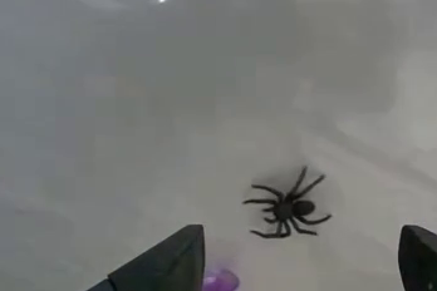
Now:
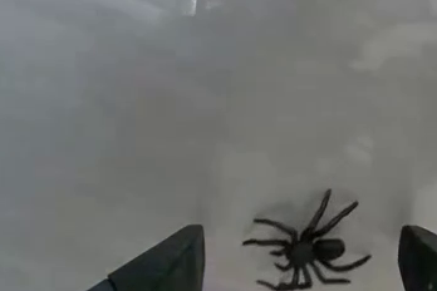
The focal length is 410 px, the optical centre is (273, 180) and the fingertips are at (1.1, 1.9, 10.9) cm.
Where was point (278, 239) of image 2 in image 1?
[269, 199]
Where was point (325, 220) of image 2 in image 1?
[303, 186]
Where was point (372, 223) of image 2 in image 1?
[334, 191]
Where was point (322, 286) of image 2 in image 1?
[297, 235]
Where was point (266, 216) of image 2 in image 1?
[260, 182]
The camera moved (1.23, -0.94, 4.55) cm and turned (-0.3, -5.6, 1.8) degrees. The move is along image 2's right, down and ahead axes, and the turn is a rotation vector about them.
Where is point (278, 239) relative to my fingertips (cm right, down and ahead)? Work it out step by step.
Match in image 1: (269, 199)
Lens distortion: small
Corrected for the turn = (269, 199) rotated by (0.3, 5.6, -1.8) degrees = (310, 196)
Parallax in y = 196 − 239 = -43 px
Pixels from centre = 196 − 180 = 16 px
Depth = (focal length × move down − pixels from centre × move ahead) ÷ parallax = (410 × (-0.94) − 16 × 4.55) ÷ (-43) = (-385.4 − 72.8) ÷ (-43) = -458.2 ÷ (-43) = 10.7 cm
Right of the camera = (x − centre x) × depth ÷ focal length = (278 − 273) × 10.7 ÷ 410 = 0.1 cm
Down from the camera = (y − centre y) × depth ÷ focal length = (239 − 180) × 10.7 ÷ 410 = 1.5 cm
From the fingertips = (right, down, depth) − fingertips = (0.1, 1.5, 10.7) − (1.1, 1.9, 10.9) = (-1.0, -0.4, -0.2) cm
Would the fingertips close on that exact spot? yes
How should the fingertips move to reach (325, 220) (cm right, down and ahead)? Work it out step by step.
Match in image 1: (303, 186)
Lens distortion: small
Corrected for the turn = (303, 186) rotated by (0.3, 5.6, -1.8) degrees = (344, 182)
Parallax in y = 182 − 220 = -38 px
Pixels from centre = 182 − 180 = 2 px
Depth = (focal length × move down − pixels from centre × move ahead) ÷ parallax = (410 × (-0.94) − 2 × 4.55) ÷ (-38) = (-385.4 − 9.1) ÷ (-38) = -394.5 ÷ (-38) = 10.4 cm
Right of the camera = (x − centre x) × depth ÷ focal length = (325 − 273) × 10.4 ÷ 410 = 1.3 cm
Down from the camera = (y − centre y) × depth ÷ focal length = (220 − 180) × 10.4 ÷ 410 = 1.0 cm
From the fingertips = (right, down, depth) − fingertips = (1.3, 1.0, 10.4) − (1.1, 1.9, 10.9) = (0.2, -0.9, -0.5) cm
Would the fingertips close on that exact spot? yes
